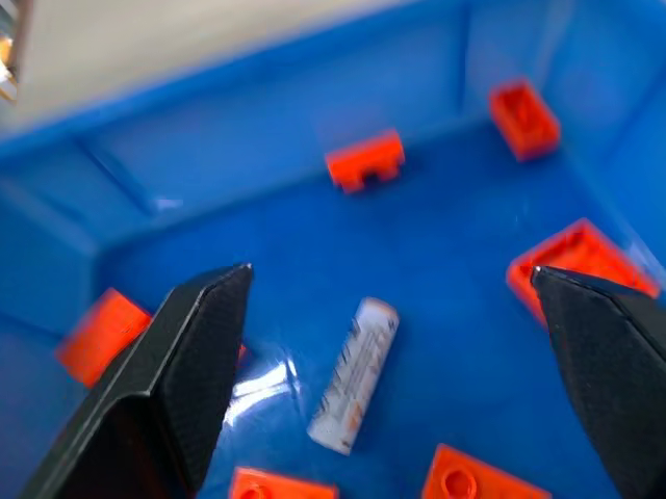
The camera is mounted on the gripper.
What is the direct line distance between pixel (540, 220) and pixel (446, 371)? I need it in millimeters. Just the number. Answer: 69
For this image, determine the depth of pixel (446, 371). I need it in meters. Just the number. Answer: 0.137
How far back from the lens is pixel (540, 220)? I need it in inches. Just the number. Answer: 6.1
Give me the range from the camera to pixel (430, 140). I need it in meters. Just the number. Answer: 0.182
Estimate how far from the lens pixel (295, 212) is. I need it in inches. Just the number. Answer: 7.1
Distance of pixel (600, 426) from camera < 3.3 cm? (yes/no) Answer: no
